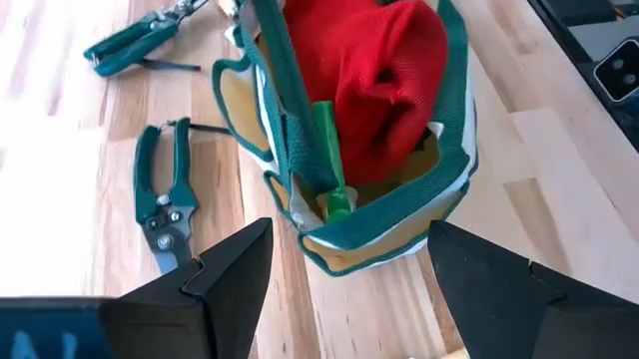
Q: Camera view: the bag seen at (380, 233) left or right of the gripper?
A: right
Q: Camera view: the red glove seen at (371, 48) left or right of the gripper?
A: right
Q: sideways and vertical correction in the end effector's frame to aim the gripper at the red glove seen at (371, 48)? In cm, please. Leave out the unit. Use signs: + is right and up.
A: (1.2, 6.3)
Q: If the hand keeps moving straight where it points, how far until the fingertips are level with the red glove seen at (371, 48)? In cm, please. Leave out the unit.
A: 6.0
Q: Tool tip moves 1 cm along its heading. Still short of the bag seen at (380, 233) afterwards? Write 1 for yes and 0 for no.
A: 1
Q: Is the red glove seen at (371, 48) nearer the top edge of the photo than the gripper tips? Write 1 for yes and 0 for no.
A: 1
